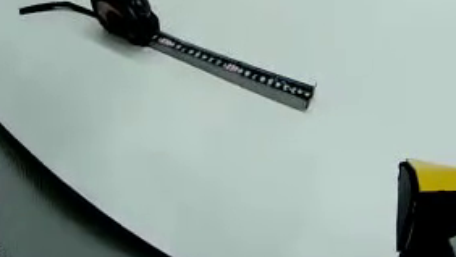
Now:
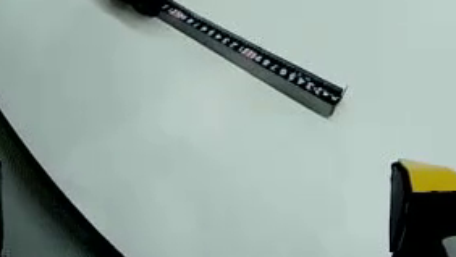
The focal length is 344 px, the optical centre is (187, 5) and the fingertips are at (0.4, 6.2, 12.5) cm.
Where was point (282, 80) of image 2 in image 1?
[262, 85]
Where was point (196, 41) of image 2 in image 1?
[185, 63]
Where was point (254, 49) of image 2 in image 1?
[236, 63]
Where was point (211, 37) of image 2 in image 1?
[197, 59]
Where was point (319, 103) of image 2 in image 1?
[295, 100]
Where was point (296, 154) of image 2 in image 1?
[283, 144]
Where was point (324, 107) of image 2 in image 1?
[299, 103]
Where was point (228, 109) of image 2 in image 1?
[221, 114]
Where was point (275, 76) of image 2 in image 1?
[257, 84]
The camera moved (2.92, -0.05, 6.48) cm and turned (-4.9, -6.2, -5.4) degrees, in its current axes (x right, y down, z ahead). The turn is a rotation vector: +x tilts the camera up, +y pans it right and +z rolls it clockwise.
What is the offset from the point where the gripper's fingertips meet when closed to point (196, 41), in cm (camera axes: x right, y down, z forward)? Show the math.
Same point in image 1: (185, 63)
Lens distortion: small
Without the rotation = (185, 63) rotated by (4.9, 6.2, 5.4) degrees = (218, 35)
Shift in x = 218 - 196 = 22 px
Pixels from centre = 218 - 187 = 31 px
Depth = (focal length * move right - pixels from centre * move ahead) / shift = (344 * 2.92 - 31 * 6.48) / 22 = (1004.48 - 200.88) / 22 = 803.6 / 22 = 36.5 cm
Right of the camera = (x - centre x) * depth / focal length = (196 - 187) * 36.5 / 344 = 1.0 cm
Down from the camera = (y - centre y) * depth / focal length = (41 - 5) * 36.5 / 344 = 3.8 cm
Offset = (right, down, depth) - fingertips = (1.0, 3.8, 36.5) - (0.4, 6.2, 12.5) = (0.6, -2.4, 24.0) cm
Between the fingers? no
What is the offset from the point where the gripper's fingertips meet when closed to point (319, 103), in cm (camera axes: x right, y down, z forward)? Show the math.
Same point in image 1: (295, 100)
Lens distortion: large, but it mostly cancels out here
Without the rotation = (295, 100) rotated by (4.9, 6.2, 5.4) degrees = (326, 84)
Shift in y = 84 - 103 = -19 px
Pixels from centre = 84 - 5 = 79 px
Depth = (focal length * move down - pixels from centre * move ahead) / shift = (344 * (-0.05) - 79 * 6.48) / (-19) = (-17.2 - 511.92) / (-19) = -529.12 / (-19) = 27.8 cm
Right of the camera ≈ 11.7 cm
Down from the camera ≈ 8.7 cm
Offset = (right, down, depth) - fingertips = (11.7, 8.7, 27.8) - (0.4, 6.2, 12.5) = (11.3, 2.5, 15.3) cm
Between the fingers? no
